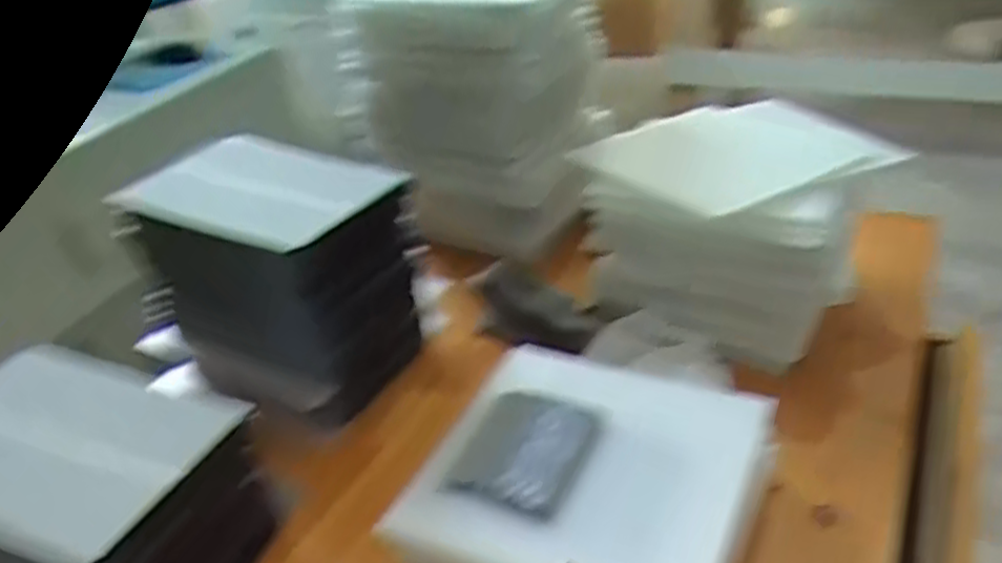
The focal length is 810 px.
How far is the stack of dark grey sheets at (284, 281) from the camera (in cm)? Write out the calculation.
Opposite edges: (106, 200), (400, 200)
Physical size ~ 20.6 cm
Size in the image = 400 - 106 = 294 px
Depth = focal length * physical size / size in the image = 810 * 20.6 / 294 = 56.8 cm
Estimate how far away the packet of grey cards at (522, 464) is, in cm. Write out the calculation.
Opposite edges: (550, 397), (495, 505)
Physical size ~ 6.6 cm
Size in the image = sqrt((550 - 495)**2 + (505 - 397)**2) = 121 px
Depth = focal length * physical size / size in the image = 810 * 6.6 / 121 = 44.2 cm
